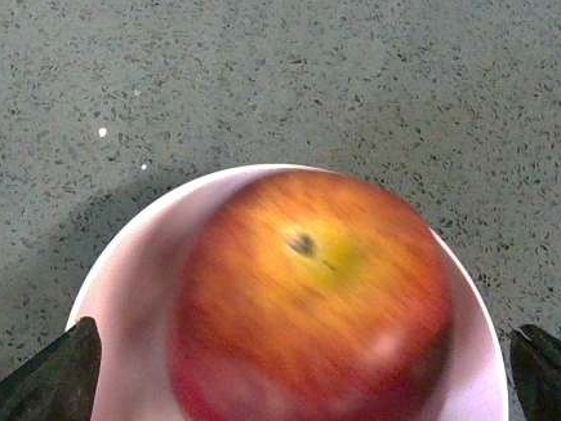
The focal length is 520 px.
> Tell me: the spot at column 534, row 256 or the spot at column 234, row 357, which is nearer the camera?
the spot at column 234, row 357
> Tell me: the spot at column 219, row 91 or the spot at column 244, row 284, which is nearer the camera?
the spot at column 244, row 284
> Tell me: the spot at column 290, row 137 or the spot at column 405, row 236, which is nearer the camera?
the spot at column 405, row 236
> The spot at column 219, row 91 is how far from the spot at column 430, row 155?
91 millimeters
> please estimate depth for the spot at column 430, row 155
217 millimeters
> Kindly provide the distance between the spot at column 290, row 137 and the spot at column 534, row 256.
106 millimeters
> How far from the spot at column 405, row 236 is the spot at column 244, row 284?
36 millimeters
